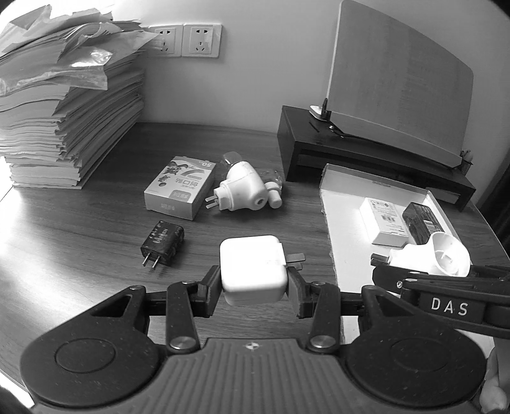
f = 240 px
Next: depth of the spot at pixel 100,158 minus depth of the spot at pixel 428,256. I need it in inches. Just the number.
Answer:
9.4
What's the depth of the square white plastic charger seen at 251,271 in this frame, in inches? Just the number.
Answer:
5.4
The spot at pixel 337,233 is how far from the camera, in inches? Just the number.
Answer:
12.7
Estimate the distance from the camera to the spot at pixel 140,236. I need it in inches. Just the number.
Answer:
10.8
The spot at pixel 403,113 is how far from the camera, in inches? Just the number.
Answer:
15.0
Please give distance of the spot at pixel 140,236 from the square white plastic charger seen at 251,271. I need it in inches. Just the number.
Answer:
7.7
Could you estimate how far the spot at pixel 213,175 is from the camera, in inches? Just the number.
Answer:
13.6
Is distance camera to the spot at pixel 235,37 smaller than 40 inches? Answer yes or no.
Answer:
yes
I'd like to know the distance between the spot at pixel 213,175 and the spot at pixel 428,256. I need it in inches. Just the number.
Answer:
11.6
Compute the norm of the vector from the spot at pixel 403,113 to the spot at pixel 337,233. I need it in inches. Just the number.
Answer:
12.0
